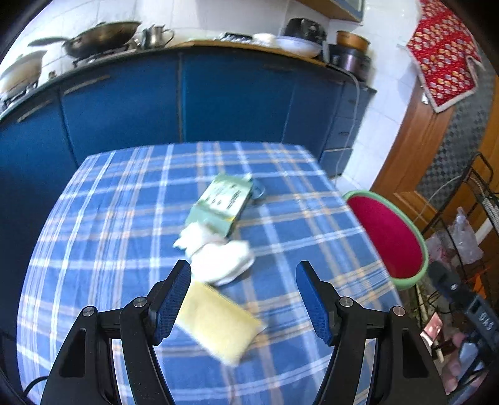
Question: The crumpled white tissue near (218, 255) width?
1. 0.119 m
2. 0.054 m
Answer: 2.

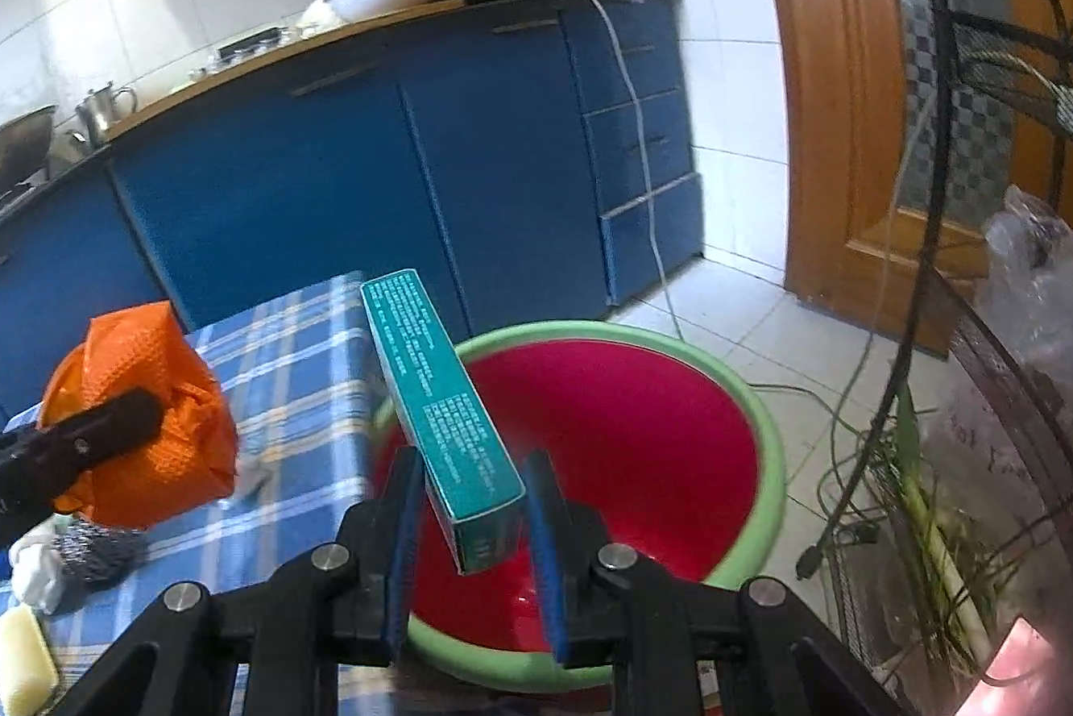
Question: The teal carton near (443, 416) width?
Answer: 0.021 m

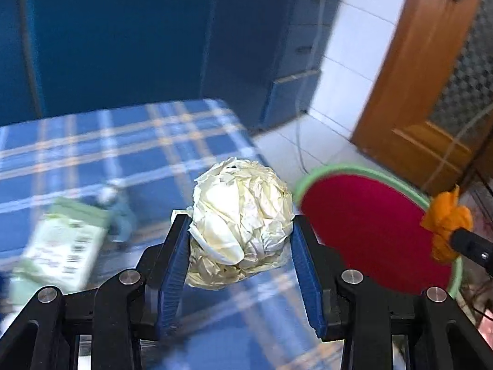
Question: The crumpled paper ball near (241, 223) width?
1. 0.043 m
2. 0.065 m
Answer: 1.

